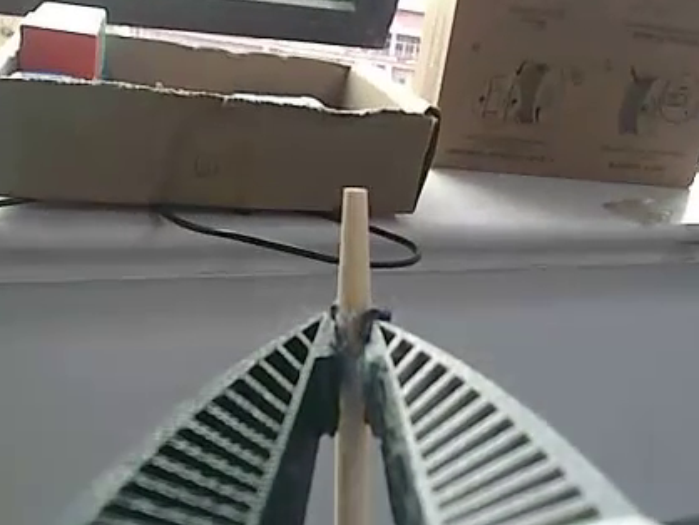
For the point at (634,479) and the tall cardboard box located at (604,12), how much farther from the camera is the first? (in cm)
around 13.1 cm
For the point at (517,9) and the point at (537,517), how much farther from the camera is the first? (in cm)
around 32.9 cm
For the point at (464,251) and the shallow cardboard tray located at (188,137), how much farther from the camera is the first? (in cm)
around 6.7 cm
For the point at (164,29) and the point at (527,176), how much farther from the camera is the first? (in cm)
around 21.9 cm
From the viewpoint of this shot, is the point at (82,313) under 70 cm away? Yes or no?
yes
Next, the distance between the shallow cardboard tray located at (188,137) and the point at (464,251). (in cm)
around 15.0 cm
